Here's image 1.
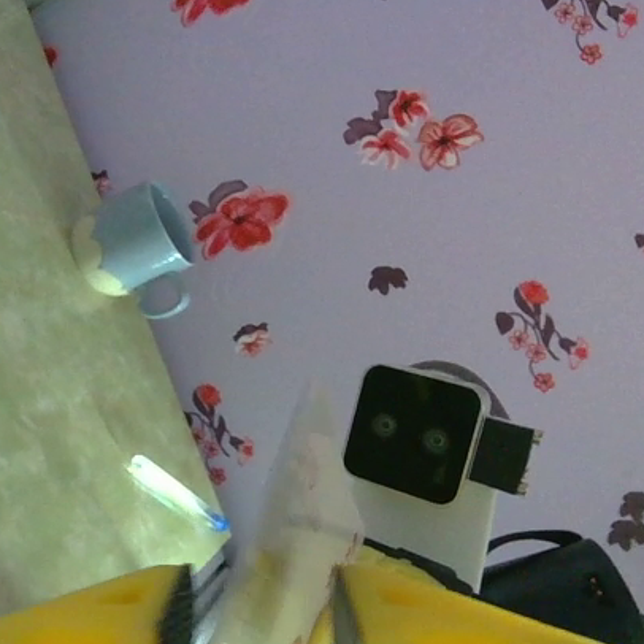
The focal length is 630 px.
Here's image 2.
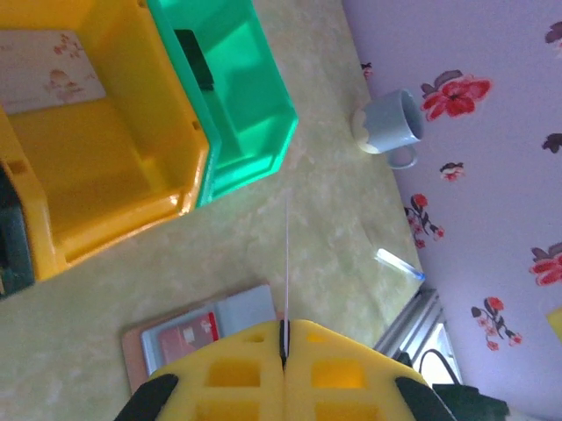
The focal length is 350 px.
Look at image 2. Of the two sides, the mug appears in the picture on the right.
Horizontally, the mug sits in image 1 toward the left.
